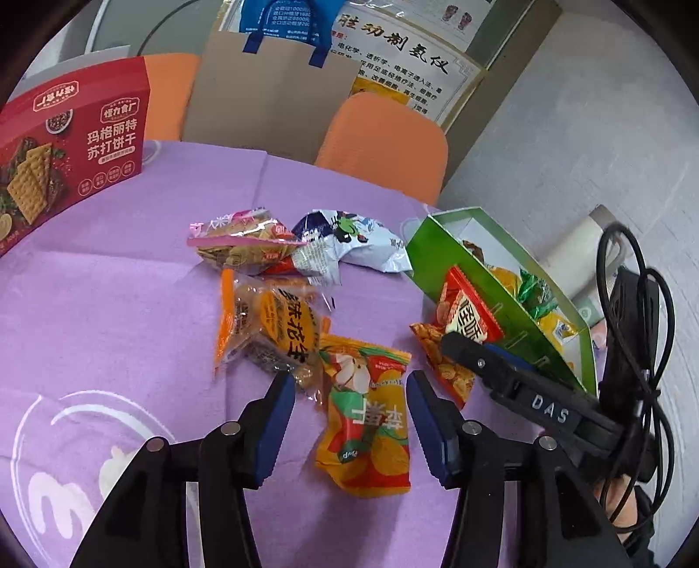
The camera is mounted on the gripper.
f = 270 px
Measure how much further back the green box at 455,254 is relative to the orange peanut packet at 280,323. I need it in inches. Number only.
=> 4.1
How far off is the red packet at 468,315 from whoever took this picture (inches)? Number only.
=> 8.4
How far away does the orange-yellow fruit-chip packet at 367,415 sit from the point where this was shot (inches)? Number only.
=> 5.3
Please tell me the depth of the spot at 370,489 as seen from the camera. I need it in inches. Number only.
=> 4.6
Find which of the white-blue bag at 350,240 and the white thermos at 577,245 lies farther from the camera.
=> white thermos
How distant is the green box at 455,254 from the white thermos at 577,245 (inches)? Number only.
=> 18.1
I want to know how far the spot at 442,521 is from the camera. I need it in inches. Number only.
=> 5.2
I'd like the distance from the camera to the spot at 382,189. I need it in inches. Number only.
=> 16.7
